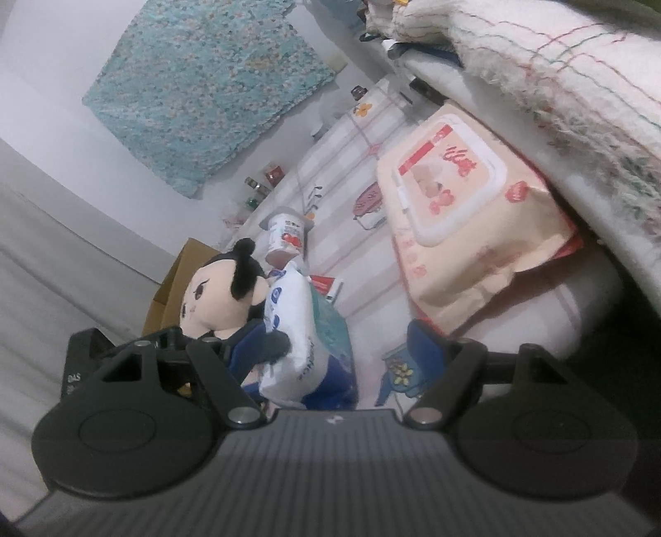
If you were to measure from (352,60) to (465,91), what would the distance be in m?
1.63

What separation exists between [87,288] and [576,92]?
1.90 m

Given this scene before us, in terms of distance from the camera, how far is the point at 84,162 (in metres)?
1.30

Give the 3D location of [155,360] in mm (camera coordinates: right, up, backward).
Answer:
(-51, -30, -72)

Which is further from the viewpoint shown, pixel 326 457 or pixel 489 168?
pixel 489 168

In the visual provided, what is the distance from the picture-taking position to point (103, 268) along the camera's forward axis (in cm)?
139.8

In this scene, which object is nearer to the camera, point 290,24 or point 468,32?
point 468,32

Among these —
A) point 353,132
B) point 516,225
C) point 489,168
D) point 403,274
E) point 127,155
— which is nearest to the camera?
point 516,225

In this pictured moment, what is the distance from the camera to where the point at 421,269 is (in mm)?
189

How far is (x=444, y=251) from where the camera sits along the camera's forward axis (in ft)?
0.58

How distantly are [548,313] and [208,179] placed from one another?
2049 millimetres

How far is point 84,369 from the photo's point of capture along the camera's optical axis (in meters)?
0.18

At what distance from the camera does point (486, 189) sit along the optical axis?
0.542ft

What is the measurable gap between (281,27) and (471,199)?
171.1 centimetres

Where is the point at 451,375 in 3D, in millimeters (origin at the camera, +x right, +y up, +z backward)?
(30, -31, -72)

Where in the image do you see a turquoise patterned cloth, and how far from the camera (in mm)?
(207, 83), 1476 mm

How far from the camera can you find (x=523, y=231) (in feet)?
0.47

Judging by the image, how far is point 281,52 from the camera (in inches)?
56.27
